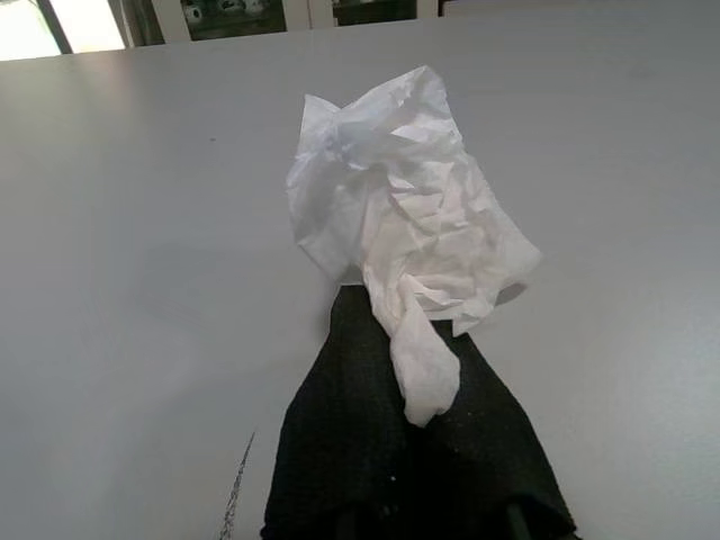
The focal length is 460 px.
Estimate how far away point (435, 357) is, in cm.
7.2
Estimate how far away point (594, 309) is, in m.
0.118
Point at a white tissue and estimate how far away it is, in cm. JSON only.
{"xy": [394, 203], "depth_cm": 9.5}
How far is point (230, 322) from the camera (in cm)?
13.0
